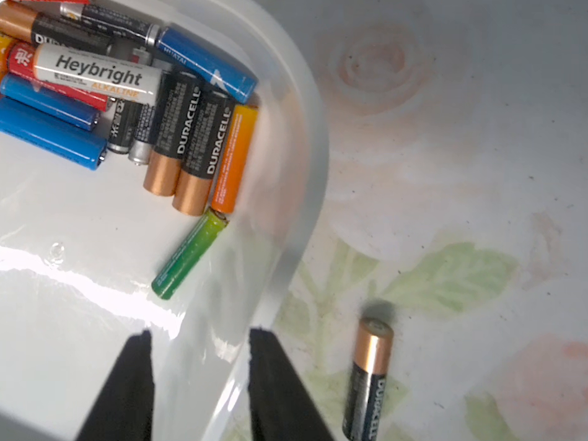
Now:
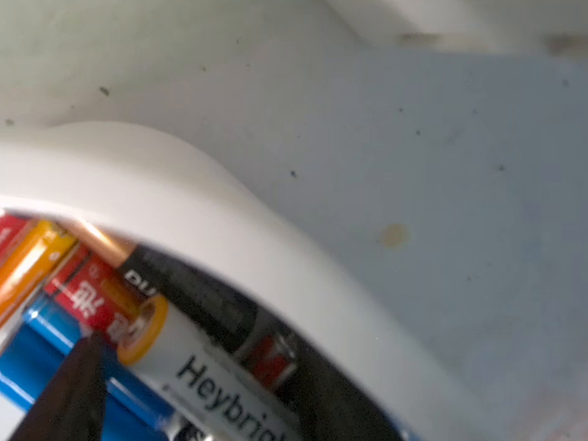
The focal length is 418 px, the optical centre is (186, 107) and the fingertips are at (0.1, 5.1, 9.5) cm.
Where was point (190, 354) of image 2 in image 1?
[59, 54]
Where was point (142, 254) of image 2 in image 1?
[37, 23]
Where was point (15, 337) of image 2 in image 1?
[2, 102]
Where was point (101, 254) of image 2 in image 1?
[21, 36]
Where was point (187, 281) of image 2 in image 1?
[64, 28]
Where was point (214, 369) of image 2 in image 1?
[77, 57]
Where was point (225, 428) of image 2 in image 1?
[94, 80]
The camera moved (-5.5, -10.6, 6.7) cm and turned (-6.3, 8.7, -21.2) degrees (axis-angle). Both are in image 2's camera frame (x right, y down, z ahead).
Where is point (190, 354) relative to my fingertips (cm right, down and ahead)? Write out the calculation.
Same point in image 1: (59, 54)
Lens distortion: small
Without the rotation = (59, 54) rotated by (6.3, -8.7, 21.2) degrees = (22, -56)
Disparity in y = -56 - 354 = -410 px
Pixels from centre = -56 - 107 = -163 px
Depth = (focal length * move down - pixels from centre * move ahead) / disparity = (418 * (-10.6) - (-163) * 6.7) / (-410) = (-4430.8 - (-1092.1)) / (-410) = -3338.7 / (-410) = 8.1 cm
Right of the camera: about 0.1 cm
Down from the camera: about 4.5 cm
From the fingertips = (right, down, depth) - fingertips = (0.1, 4.5, 8.1) - (0.1, 5.1, 9.5) = (0.0, -0.6, -1.4) cm
Between the fingers? maybe
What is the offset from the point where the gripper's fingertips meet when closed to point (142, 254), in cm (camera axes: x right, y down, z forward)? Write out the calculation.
Same point in image 1: (37, 23)
Lens distortion: small
Without the rotation = (37, 23) rotated by (6.3, -8.7, 21.2) degrees = (10, -99)
Disparity in y = -99 - 254 = -353 px
Pixels from centre = -99 - 107 = -206 px
Depth = (focal length * move down - pixels from centre * move ahead) / disparity = (418 * (-10.6) - (-206) * 6.7) / (-353) = (-4430.8 - (-1380.2)) / (-353) = -3050.6 / (-353) = 8.6 cm
Right of the camera: about -0.9 cm
Down from the camera: about 2.8 cm
From the fingertips = (right, down, depth) - fingertips = (-0.9, 2.8, 8.6) - (0.1, 5.1, 9.5) = (-1.0, -2.3, -0.9) cm
Between the fingers? no
